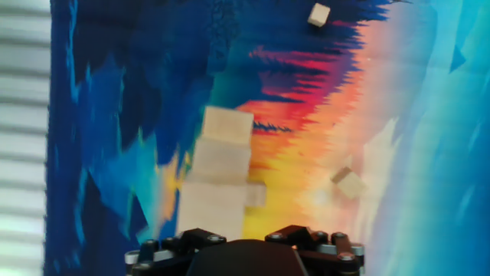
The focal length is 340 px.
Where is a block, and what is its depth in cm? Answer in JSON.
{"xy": [228, 123], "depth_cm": 42.1}
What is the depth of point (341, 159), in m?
0.49
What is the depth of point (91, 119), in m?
0.47
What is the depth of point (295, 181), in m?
0.49
